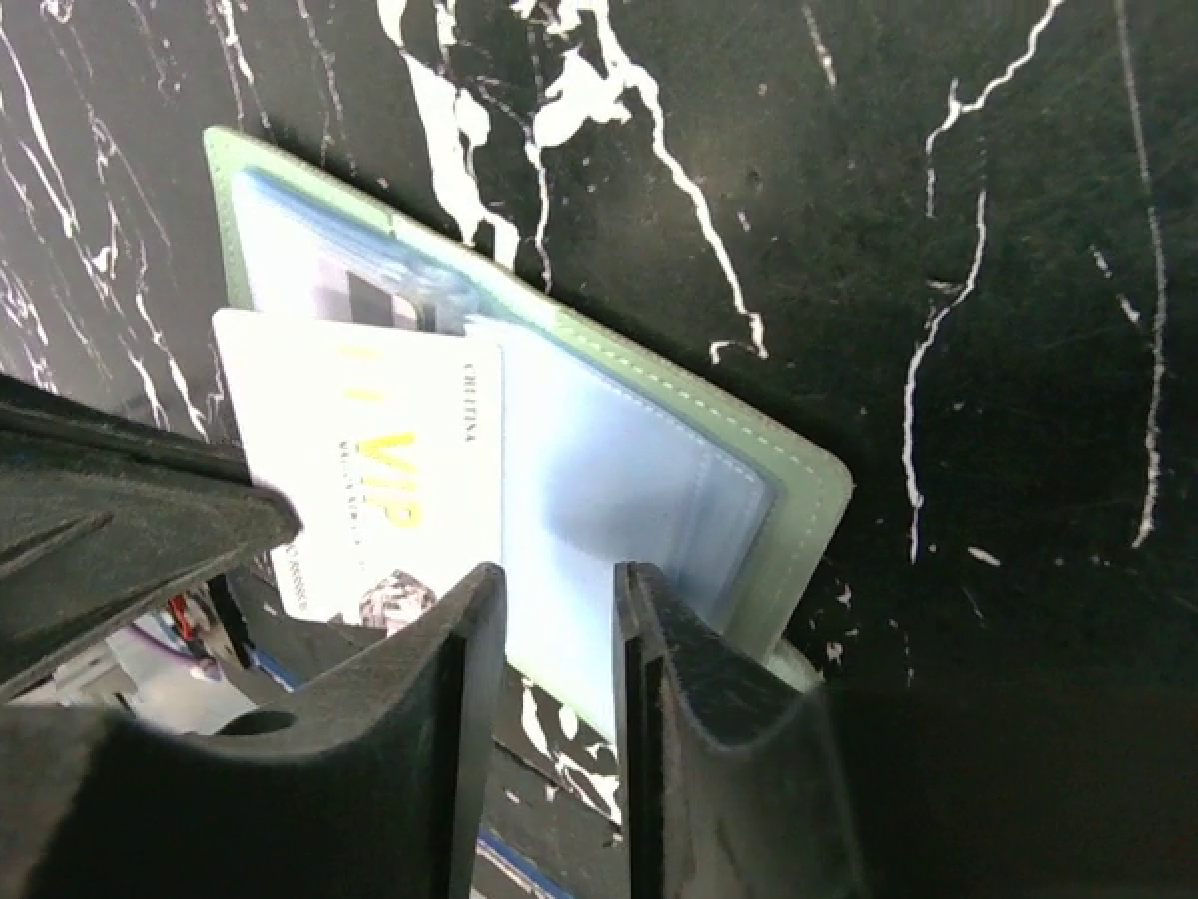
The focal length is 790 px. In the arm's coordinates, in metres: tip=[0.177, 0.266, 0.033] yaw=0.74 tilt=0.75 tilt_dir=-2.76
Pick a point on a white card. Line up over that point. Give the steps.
White card: pixel (370, 424)
Where the gripper would land: (600, 543)
Offset right in the picture ≈ -0.044 m
Offset up in the picture ≈ 0.019 m
Picture right, in the arm's axes = (cos(yaw), sin(yaw)) = (cos(0.74), sin(0.74)) = (0.738, 0.674)
Picture up, in the arm's axes = (-sin(yaw), cos(yaw)) = (-0.674, 0.738)
Move = offset right × picture right + offset up × picture up = -0.044 × (0.738, 0.674) + 0.019 × (-0.674, 0.738) = (-0.045, -0.016) m
Target = tip + move = (0.177, 0.266) + (-0.045, -0.016) = (0.132, 0.250) m
Length of the move = √((-0.045)² + (-0.016)²) = 0.048 m
Already lined up (within 0.02 m)? 0.048 ≥ 0.02, so no
